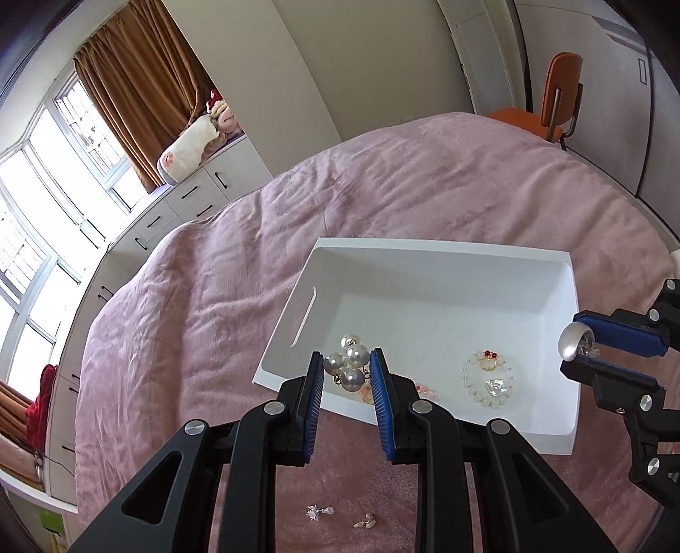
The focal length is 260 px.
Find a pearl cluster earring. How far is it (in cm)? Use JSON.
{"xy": [345, 365], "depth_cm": 12.1}
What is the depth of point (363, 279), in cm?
33.6
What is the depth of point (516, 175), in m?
0.370
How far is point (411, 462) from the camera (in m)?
0.067
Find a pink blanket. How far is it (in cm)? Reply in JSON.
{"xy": [173, 352], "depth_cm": 41.0}
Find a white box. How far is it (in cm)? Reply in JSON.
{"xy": [430, 302], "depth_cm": 32.0}
